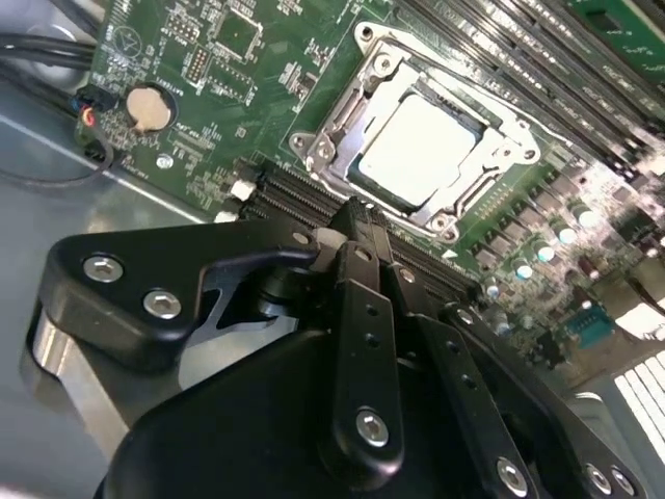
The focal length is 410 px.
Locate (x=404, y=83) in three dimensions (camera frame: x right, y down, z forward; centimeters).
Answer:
(3.1, -6.9, 17.2)

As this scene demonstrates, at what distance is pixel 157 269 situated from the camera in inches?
3.00

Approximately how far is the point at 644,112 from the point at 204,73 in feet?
0.634

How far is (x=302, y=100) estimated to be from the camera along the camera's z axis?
0.610ft

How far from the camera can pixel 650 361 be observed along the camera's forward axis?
21.3 cm

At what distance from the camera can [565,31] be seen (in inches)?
6.36

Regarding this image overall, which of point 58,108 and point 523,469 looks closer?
point 523,469

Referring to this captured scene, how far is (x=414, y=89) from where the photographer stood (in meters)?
0.175

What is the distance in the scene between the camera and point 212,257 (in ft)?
0.285

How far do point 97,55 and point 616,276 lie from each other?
285 millimetres

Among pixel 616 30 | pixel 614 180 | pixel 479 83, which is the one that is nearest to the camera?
pixel 616 30

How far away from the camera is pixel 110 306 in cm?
6.5

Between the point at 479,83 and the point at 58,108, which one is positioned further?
the point at 58,108

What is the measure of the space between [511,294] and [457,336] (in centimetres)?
16.3

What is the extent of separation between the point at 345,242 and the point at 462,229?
0.388 feet

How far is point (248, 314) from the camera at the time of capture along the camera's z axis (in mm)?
105

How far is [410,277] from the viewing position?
0.409 feet

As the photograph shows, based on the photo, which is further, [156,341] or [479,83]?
[479,83]

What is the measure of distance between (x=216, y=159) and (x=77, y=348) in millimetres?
151

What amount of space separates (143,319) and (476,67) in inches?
6.49

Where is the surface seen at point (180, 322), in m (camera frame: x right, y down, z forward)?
(-0.025, 0.013, 0.069)

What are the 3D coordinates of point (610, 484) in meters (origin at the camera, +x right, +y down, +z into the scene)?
(0.053, 0.045, 0.077)

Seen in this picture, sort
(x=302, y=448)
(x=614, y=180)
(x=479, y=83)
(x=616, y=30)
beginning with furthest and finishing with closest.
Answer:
(x=614, y=180)
(x=479, y=83)
(x=616, y=30)
(x=302, y=448)
